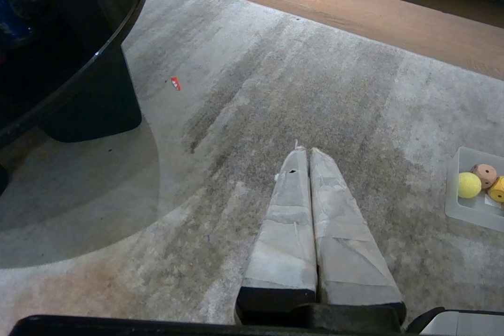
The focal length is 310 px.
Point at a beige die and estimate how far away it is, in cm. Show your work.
Location: (484, 175)
Endpoints: (479, 164), (492, 185)
Size in pixels = √((492 − 479)² + (185 − 164)²) = 25 px
Actual size ≈ 5.9 cm
Depth = focal length × actual size / size in pixels = 310 × 5.9 / 25 = 73.2 cm
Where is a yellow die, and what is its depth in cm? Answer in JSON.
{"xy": [503, 188], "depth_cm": 73.2}
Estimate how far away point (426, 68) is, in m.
1.021
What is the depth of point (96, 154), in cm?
82.8
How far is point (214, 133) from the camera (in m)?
0.868
